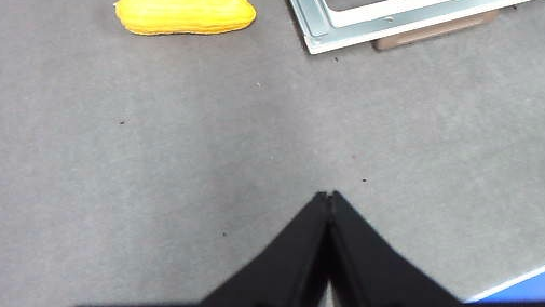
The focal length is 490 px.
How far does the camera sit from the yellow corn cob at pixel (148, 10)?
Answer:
48.2 centimeters
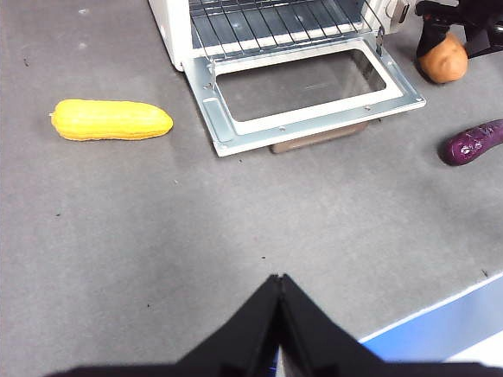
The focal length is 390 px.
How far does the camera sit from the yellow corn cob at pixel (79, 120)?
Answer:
45.8 centimeters
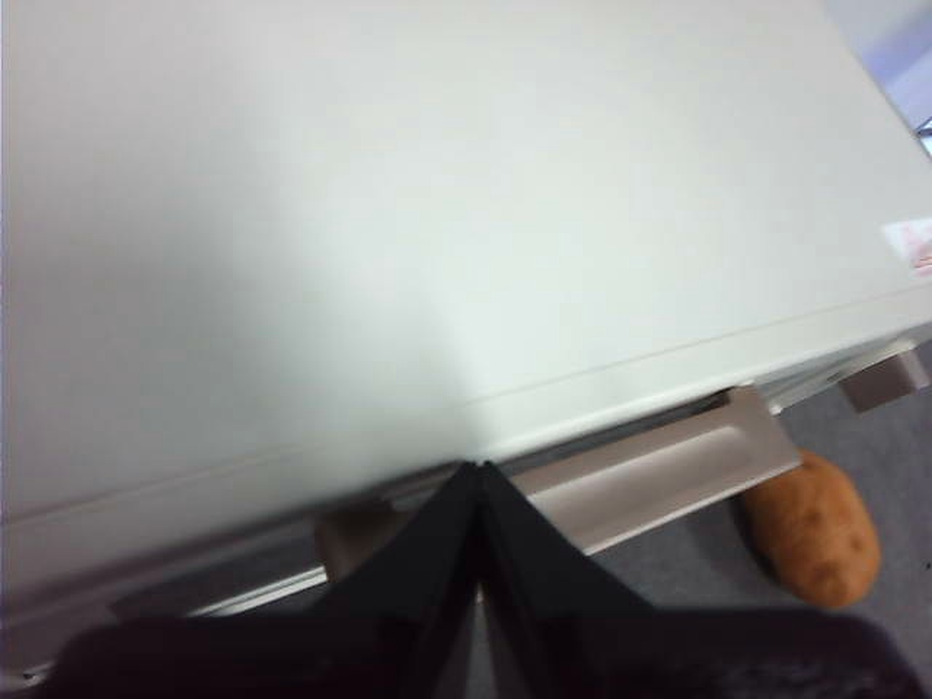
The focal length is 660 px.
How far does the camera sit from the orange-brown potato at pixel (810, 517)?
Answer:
37.1 centimeters
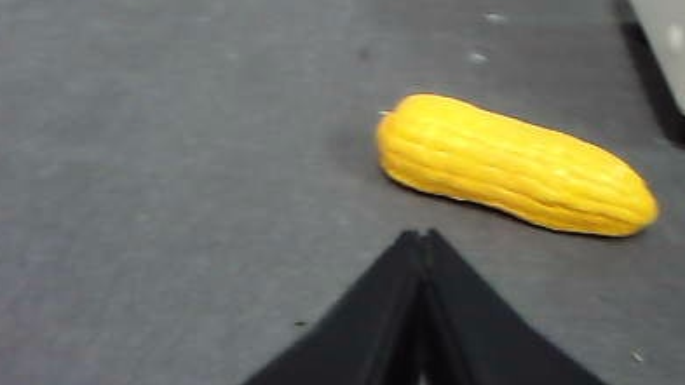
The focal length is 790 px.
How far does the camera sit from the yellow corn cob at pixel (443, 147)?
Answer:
37.2 centimeters
